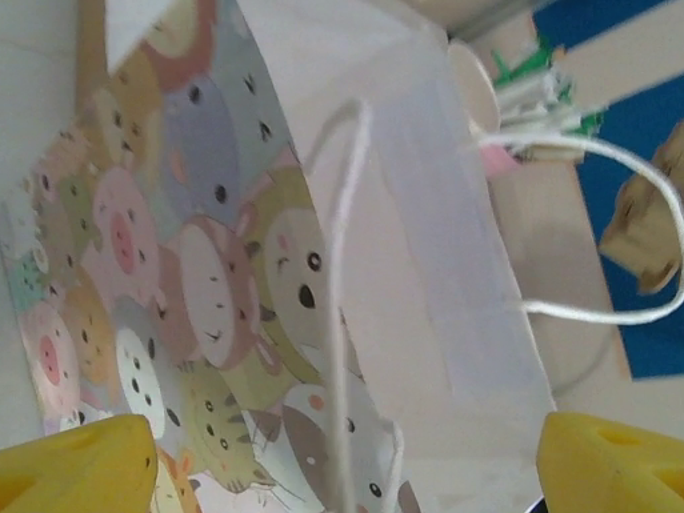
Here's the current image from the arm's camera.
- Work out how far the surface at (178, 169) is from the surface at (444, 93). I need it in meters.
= 0.12
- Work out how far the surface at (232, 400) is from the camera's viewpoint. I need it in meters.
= 0.19
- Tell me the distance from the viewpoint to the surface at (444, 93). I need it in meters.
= 0.24
